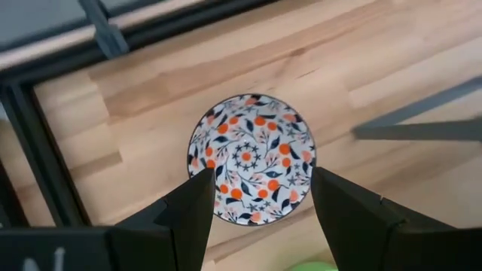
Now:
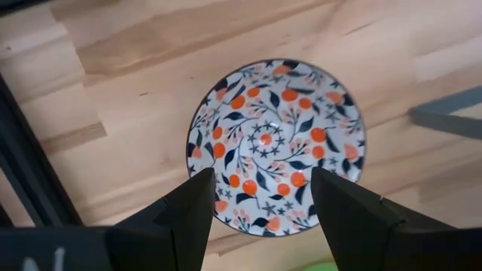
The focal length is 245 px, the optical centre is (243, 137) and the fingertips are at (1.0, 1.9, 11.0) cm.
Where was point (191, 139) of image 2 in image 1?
[191, 151]
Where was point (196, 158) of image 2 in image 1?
[194, 167]
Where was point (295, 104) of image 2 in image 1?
[265, 127]
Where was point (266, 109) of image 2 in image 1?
[244, 133]
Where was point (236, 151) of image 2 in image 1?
[224, 167]
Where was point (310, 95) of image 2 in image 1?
[274, 119]
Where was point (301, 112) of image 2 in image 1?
[270, 133]
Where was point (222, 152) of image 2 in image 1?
[213, 167]
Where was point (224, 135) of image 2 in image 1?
[214, 153]
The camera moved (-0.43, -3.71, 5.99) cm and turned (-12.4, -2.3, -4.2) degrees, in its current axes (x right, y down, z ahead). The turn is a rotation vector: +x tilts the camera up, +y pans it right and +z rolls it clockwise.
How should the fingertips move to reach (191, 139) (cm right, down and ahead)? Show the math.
In image 1: (191, 151)
Lens distortion: small
Without the rotation = (191, 151) rotated by (12.4, 2.3, 4.2) degrees = (202, 94)
Shift in y = 94 − 139 = -45 px
Pixels from centre = 94 − 137 = -43 px
Depth = (focal length × move down − pixels from centre × move ahead) ÷ shift = (245 × (-3.71) − (-43) × 5.99) ÷ (-45) = (-908.95 − (-257.57)) ÷ (-45) = -651.38 ÷ (-45) = 14.5 cm
Right of the camera = (x − centre x) × depth ÷ focal length = (191 − 243) × 14.5 ÷ 245 = -3.1 cm
Down from the camera = (y − centre y) × depth ÷ focal length = (139 − 137) × 14.5 ÷ 245 = 0.1 cm
From the fingertips = (right, down, depth) − fingertips = (-3.1, 0.1, 14.5) − (1.0, 1.9, 11.0) = (-4.1, -1.8, 3.5) cm
Between the fingers? no
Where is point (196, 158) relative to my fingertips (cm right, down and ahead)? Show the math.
In image 1: (194, 167)
Lens distortion: small
Without the rotation = (194, 167) rotated by (12.4, 2.3, 4.2) degrees = (204, 110)
Shift in y = 110 − 158 = -48 px
Pixels from centre = 110 − 137 = -27 px
Depth = (focal length × move down − pixels from centre × move ahead) ÷ shift = (245 × (-3.71) − (-27) × 5.99) ÷ (-48) = (-908.95 − (-161.73)) ÷ (-48) = -747.22 ÷ (-48) = 15.6 cm
Right of the camera = (x − centre x) × depth ÷ focal length = (196 − 243) × 15.6 ÷ 245 = -3.0 cm
Down from the camera = (y − centre y) × depth ÷ focal length = (158 − 137) × 15.6 ÷ 245 = 1.3 cm
From the fingertips = (right, down, depth) − fingertips = (-3.0, 1.3, 15.6) − (1.0, 1.9, 11.0) = (-4.0, -0.6, 4.6) cm
Between the fingers? no
